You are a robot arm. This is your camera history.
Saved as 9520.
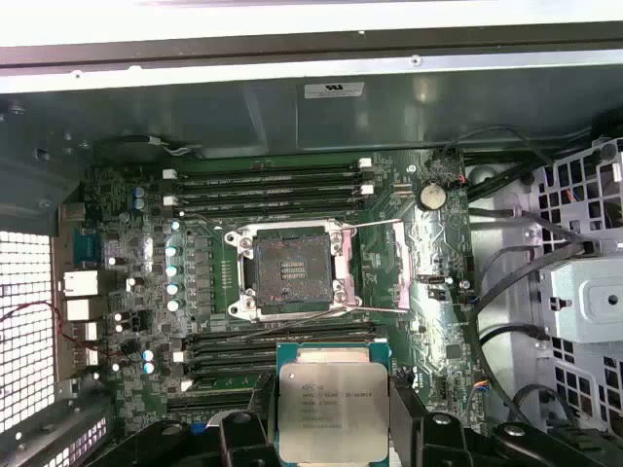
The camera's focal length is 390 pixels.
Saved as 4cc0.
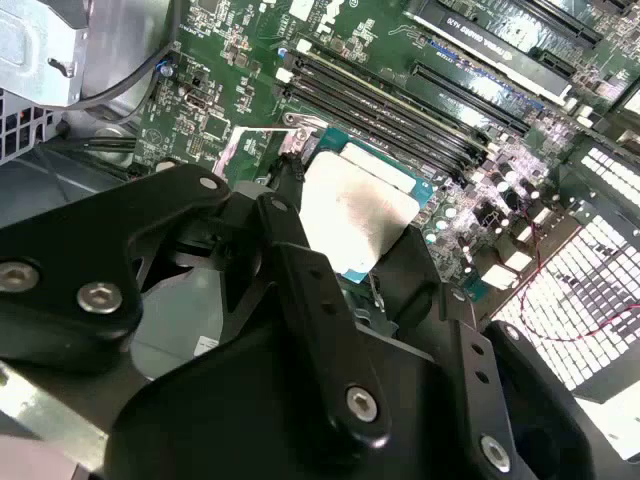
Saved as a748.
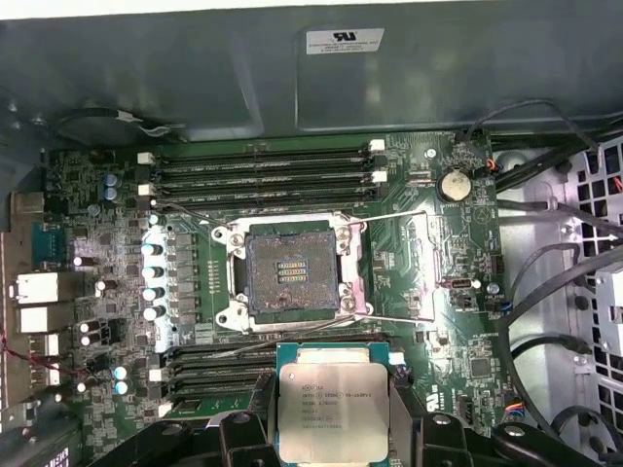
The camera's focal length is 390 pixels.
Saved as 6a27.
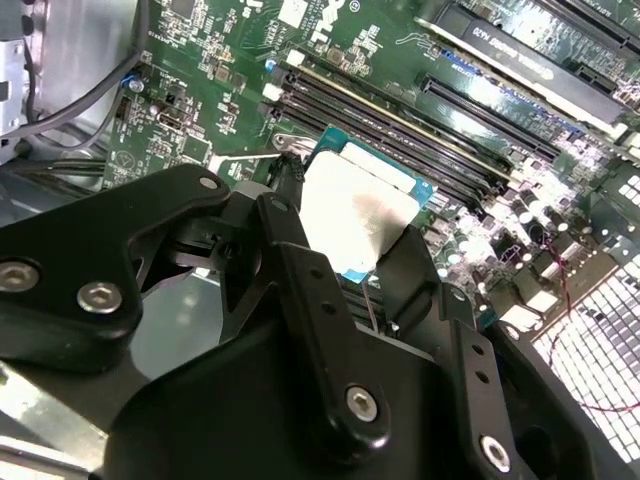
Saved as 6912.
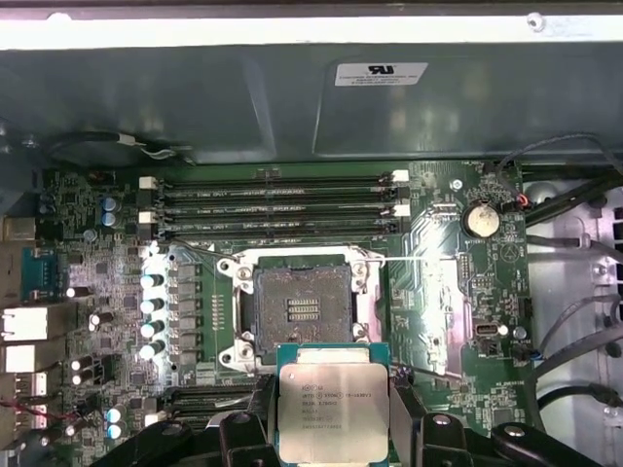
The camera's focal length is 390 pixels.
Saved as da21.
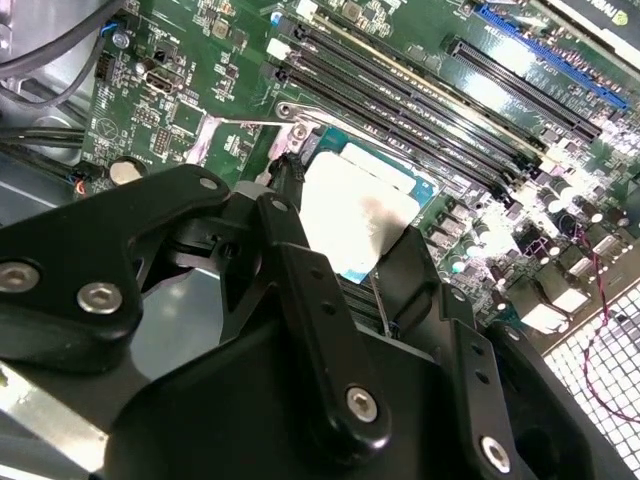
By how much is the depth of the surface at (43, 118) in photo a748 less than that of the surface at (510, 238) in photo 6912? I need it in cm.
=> 4.2 centimeters
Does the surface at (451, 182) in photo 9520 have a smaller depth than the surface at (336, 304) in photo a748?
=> no
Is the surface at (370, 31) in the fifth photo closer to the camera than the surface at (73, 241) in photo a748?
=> yes
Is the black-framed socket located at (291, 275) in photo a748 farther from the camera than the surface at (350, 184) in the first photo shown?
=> no
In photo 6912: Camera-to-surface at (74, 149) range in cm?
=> 19.5 centimeters
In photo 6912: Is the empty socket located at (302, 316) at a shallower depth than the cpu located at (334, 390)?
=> no
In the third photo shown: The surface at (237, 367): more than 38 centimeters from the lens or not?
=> no
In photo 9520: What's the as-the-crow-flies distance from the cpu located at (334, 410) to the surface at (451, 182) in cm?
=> 22.7 centimeters
